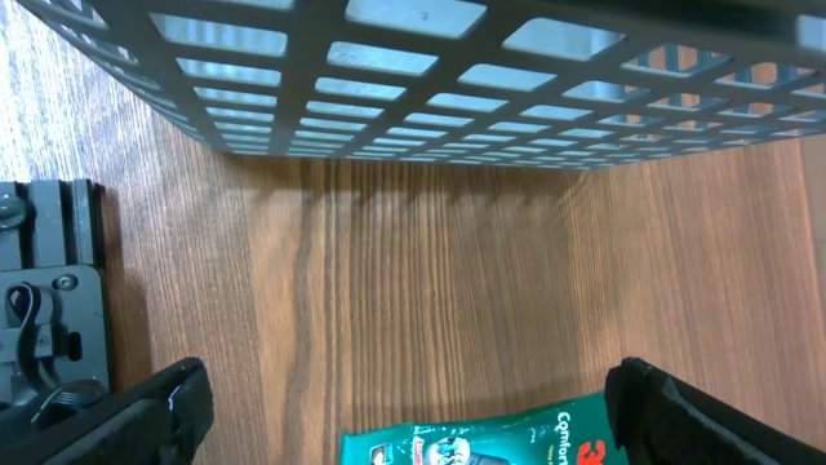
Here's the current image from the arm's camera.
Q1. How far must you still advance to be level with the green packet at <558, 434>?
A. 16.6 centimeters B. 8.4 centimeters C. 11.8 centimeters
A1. A

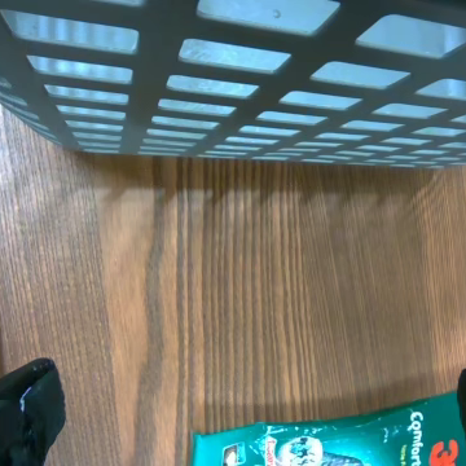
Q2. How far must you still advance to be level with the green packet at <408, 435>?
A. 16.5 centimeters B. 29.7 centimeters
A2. A

